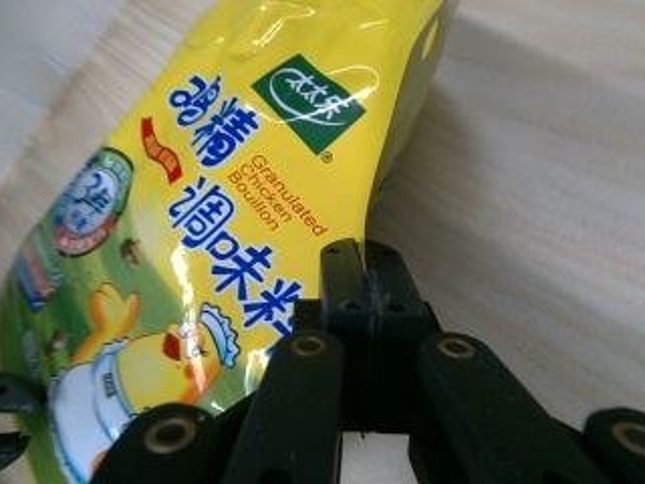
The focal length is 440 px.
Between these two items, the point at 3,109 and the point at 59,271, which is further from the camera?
the point at 3,109

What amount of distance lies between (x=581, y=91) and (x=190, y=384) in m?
0.136

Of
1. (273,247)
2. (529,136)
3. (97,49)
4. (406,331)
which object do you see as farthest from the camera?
(97,49)

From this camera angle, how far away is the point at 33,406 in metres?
0.138

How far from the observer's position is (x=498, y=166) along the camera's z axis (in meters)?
0.133

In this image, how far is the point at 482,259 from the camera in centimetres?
12.8

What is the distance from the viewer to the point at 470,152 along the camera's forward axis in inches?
5.44

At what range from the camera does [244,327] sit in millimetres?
103

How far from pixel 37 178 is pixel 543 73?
0.761 ft

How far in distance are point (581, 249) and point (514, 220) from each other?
0.72 inches

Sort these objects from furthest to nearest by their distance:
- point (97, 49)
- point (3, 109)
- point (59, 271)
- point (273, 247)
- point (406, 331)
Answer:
point (97, 49) → point (3, 109) → point (59, 271) → point (273, 247) → point (406, 331)

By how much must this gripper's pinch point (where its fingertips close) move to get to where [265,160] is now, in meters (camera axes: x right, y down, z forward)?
(-0.021, -0.028, 0.003)

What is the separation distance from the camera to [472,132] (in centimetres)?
13.9

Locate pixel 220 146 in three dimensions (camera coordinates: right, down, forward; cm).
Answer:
(-2.9, -2.7, 12.5)

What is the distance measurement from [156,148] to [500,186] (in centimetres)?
10.8

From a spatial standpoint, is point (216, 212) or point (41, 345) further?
point (41, 345)

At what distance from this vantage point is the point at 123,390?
126 millimetres

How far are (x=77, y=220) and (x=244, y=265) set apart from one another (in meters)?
0.084

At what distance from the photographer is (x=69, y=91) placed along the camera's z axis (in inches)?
8.65

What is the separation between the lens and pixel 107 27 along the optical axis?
8.67 inches

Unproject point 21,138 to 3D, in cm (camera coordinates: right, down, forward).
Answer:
(-14.8, -5.1, 21.0)

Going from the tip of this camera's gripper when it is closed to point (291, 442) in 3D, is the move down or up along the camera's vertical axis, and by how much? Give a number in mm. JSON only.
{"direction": "down", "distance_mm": 17}

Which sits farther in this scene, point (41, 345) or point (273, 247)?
point (41, 345)

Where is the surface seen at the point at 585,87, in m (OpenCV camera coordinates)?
(0.077, -0.045, 0.130)

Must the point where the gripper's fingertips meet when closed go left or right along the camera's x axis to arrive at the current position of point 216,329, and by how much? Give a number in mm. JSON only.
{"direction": "left", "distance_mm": 32}

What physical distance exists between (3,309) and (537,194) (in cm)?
19.6

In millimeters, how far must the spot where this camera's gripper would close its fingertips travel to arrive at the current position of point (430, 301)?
33
